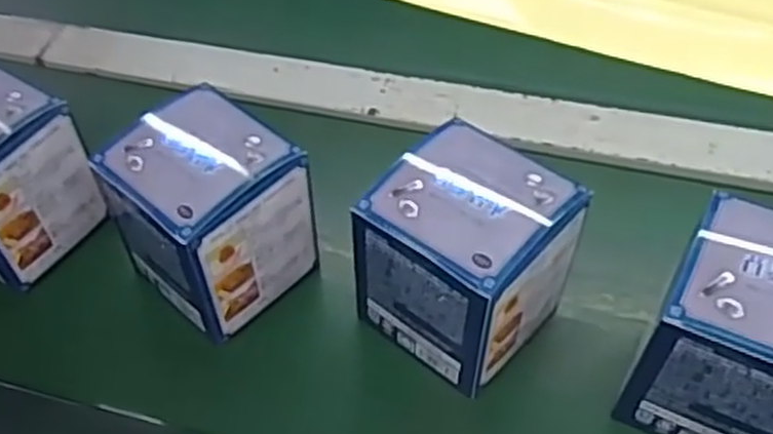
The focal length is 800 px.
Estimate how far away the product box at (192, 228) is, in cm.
43.2
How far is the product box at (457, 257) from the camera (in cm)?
40.1
